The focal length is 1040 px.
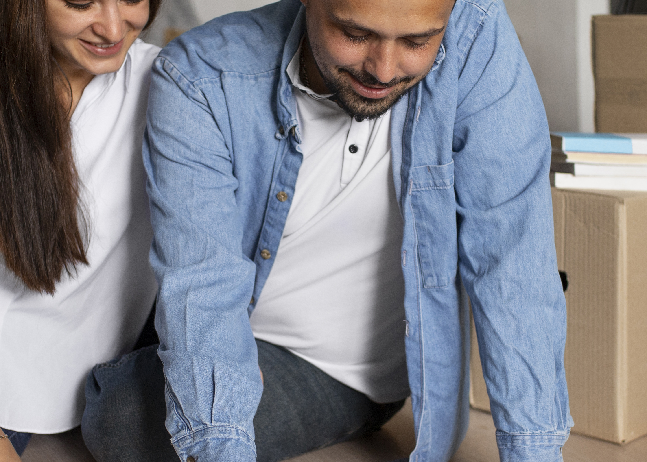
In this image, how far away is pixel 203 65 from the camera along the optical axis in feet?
4.09

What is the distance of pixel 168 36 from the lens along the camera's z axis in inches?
172

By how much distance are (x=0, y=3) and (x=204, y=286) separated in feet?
1.49

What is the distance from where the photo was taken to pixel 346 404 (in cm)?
150

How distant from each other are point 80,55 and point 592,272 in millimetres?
846

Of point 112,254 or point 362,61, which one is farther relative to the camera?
point 112,254

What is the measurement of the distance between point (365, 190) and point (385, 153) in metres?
0.06

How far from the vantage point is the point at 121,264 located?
1418mm

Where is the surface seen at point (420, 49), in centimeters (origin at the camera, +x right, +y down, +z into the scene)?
(10, -19, 108)

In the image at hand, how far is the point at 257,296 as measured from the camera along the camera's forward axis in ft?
4.52

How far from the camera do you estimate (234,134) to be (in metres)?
1.25

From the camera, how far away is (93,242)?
4.51 ft

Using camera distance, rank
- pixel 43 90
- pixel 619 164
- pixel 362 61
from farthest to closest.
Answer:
pixel 619 164 → pixel 43 90 → pixel 362 61

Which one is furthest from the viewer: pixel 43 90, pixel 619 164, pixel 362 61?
pixel 619 164

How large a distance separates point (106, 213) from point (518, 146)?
1.77 feet

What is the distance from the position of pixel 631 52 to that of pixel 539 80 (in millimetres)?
1820

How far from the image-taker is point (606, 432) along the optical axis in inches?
64.1

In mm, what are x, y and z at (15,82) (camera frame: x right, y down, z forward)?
(-386, -187, 1288)

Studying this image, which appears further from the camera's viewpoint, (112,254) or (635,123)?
(635,123)

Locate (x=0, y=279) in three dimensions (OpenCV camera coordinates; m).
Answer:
(-0.44, 0.07, 1.39)

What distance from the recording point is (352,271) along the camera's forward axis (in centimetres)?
141

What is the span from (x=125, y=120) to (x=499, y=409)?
2.00 feet

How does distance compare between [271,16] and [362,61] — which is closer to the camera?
[362,61]
